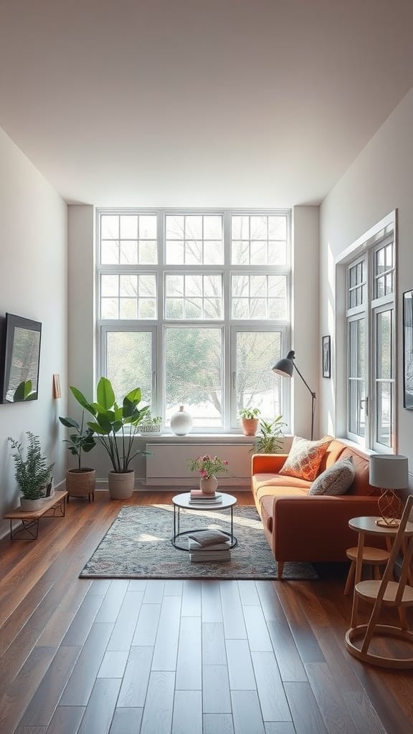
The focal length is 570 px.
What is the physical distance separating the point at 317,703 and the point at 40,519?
12.3 ft

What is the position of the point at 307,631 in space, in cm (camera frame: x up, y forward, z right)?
(-143, 309, 55)

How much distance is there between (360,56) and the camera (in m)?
3.61

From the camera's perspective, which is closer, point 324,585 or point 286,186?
point 324,585

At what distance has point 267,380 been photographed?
7148 mm

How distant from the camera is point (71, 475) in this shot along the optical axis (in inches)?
249

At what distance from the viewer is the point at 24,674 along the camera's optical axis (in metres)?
2.62

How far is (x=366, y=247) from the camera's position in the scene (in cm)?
517

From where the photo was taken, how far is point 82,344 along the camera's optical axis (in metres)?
6.96

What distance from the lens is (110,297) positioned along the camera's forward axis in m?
7.16

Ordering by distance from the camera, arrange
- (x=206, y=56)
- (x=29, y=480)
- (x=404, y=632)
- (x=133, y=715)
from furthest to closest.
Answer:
(x=29, y=480), (x=206, y=56), (x=404, y=632), (x=133, y=715)

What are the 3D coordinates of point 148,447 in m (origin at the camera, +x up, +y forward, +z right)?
(-0.95, 6.76, -0.68)

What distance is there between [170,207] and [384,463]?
482 centimetres

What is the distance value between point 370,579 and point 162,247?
15.4ft

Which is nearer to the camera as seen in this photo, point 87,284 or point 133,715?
point 133,715

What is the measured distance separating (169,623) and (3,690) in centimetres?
98

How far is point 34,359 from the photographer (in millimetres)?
5453

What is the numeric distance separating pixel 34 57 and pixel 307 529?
3537 mm

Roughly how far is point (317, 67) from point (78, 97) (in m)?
1.71

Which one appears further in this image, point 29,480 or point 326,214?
point 326,214

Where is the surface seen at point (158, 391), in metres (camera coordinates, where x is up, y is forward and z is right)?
(-0.31, 7.07, -0.59)

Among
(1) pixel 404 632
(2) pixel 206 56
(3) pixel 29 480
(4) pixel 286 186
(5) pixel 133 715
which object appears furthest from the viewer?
(4) pixel 286 186

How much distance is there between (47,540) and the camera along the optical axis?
15.8 ft
